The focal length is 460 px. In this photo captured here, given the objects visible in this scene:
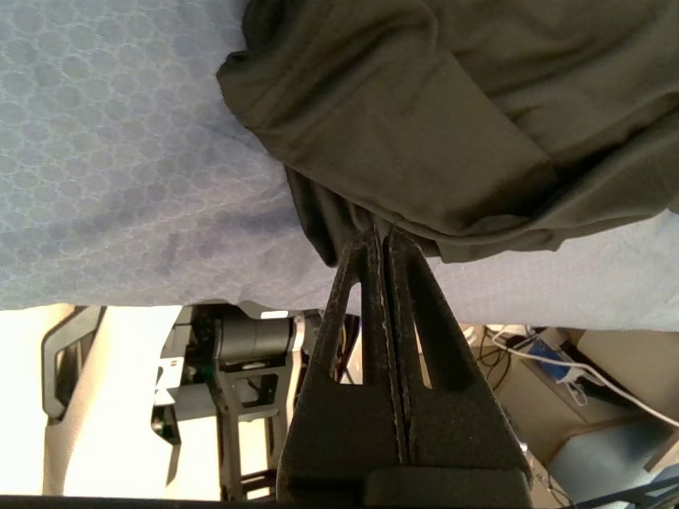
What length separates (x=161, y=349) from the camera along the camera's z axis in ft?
2.115

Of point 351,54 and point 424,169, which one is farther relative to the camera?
point 424,169

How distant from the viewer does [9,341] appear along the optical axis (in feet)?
1.784

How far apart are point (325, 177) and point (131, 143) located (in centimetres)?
6.4

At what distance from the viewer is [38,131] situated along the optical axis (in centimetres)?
13.7

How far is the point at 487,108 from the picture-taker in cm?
18.0

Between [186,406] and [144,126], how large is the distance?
0.699 meters

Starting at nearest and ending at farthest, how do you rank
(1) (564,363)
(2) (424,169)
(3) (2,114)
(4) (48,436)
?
(3) (2,114)
(2) (424,169)
(4) (48,436)
(1) (564,363)

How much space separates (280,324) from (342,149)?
614 millimetres

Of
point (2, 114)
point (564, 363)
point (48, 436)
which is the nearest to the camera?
point (2, 114)

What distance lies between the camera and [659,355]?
1.291 metres

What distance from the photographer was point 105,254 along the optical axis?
180 mm

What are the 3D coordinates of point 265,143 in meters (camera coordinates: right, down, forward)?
(-0.025, -0.038, 0.159)

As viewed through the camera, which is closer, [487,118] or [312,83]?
[312,83]

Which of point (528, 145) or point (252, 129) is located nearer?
point (252, 129)

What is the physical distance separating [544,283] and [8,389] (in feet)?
2.050

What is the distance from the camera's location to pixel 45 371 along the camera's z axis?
23.31 inches

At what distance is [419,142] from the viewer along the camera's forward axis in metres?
0.175

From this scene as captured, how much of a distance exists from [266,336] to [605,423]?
43.97 inches

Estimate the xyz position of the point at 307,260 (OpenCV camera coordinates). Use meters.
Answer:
(-0.015, 0.003, 0.216)

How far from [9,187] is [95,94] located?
41mm

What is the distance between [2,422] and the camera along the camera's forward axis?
0.581 m

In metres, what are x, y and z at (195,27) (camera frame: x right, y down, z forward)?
(-0.043, -0.067, 0.137)
